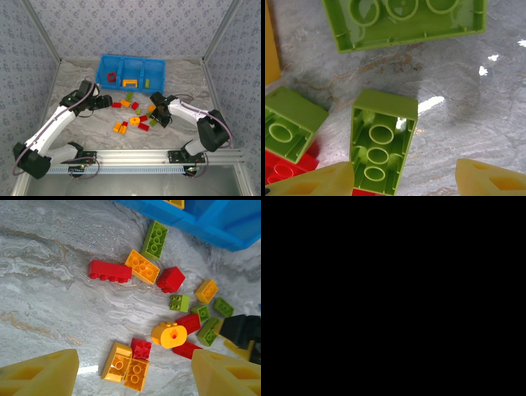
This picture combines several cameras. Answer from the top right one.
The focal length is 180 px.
1. With depth held fixed, what translation aligns the gripper with the green neighbour at column 288, row 122? (Unit: m)
0.063 left, 0.021 up
2. With depth held fixed, what translation aligns the gripper with the upturned green brick at column 381, row 147? (Unit: m)
0.012 left, 0.008 up
3. If the end effector travels 0.029 metres straight along where it's pointed, does it stop short of the green neighbour at column 288, row 122? Write 1 for yes and 0 for no.
0
4. How far forward, along the gripper's axis, is the upturned green brick at column 381, row 147 from the tips of the jaws? (Unit: m) Digits only.
0.008
